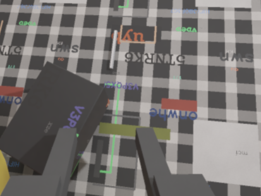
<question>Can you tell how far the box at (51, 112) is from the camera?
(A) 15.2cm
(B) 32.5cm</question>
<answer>A</answer>
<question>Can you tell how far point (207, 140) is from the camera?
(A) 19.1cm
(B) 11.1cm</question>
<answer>A</answer>
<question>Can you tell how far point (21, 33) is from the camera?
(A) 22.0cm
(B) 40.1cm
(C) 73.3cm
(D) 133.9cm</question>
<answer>A</answer>
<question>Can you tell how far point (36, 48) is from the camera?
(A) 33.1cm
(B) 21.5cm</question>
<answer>B</answer>
